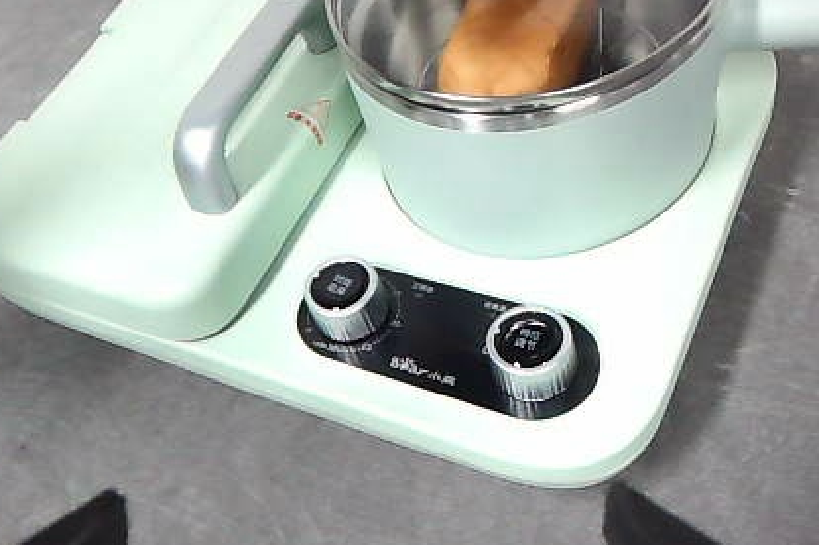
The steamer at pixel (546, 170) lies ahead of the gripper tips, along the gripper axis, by 23.4 centimetres.
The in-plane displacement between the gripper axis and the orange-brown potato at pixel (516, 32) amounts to 6.0 centimetres to the right and 4.5 centimetres up.
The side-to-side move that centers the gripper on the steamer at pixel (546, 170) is 7.0 centimetres to the right.
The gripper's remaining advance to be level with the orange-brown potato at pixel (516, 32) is 26.5 centimetres.
